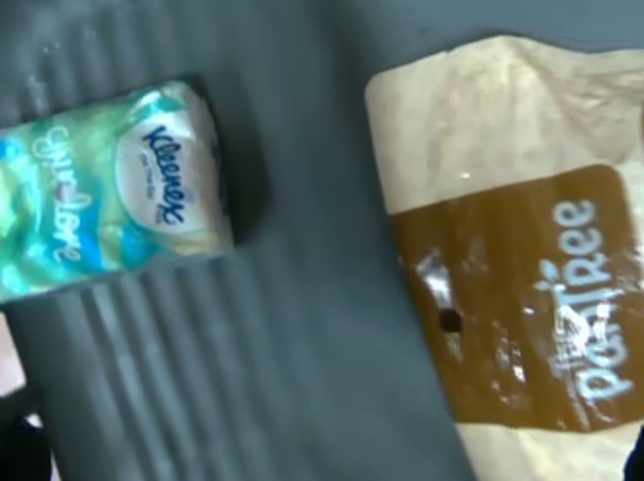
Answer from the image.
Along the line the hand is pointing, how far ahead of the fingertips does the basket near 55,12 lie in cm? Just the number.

15.1

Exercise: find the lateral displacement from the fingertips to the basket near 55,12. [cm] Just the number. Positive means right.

-9.2

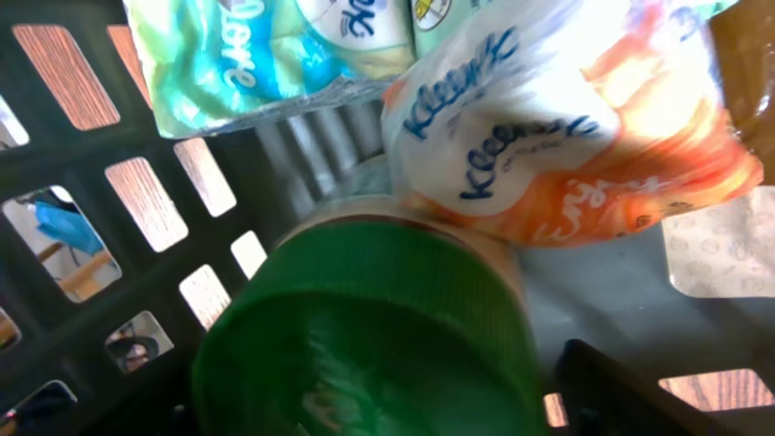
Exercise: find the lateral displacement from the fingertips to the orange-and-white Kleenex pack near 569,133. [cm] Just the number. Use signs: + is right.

3.0

